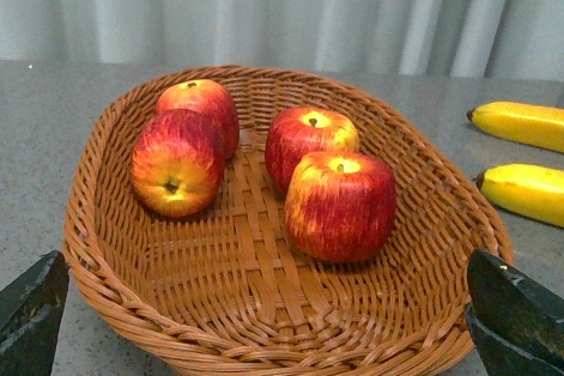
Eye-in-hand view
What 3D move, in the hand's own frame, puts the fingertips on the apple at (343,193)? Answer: right by 6.3 centimeters, down by 8.3 centimeters, forward by 14.7 centimeters
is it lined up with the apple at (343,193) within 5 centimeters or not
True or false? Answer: false
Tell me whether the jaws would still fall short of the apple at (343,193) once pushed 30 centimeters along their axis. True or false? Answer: false
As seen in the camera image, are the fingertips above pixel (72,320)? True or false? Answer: true
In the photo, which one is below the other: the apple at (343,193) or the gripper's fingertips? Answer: the gripper's fingertips
